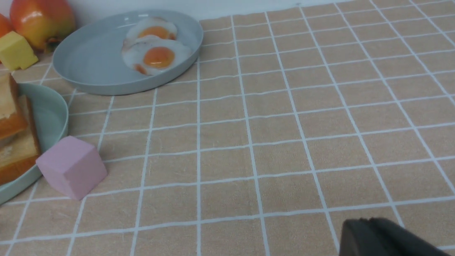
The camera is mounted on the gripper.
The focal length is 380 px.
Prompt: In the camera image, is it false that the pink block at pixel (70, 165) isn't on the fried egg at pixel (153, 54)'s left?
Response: yes

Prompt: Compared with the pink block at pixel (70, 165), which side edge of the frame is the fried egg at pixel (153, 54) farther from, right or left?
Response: left

